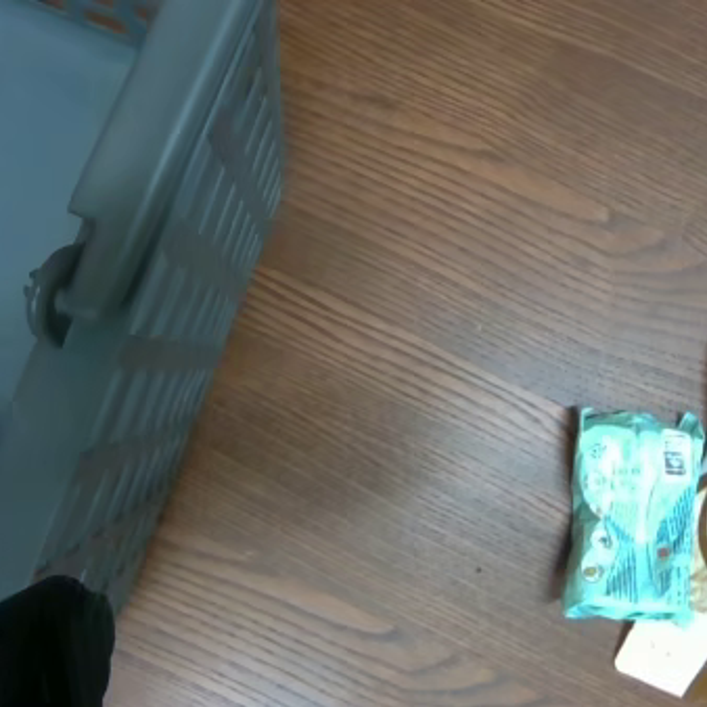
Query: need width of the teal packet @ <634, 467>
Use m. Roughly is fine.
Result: Approximately 0.07m.
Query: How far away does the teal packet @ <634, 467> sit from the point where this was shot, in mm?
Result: Approximately 389mm.
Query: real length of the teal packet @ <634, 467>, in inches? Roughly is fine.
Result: Approximately 5in.
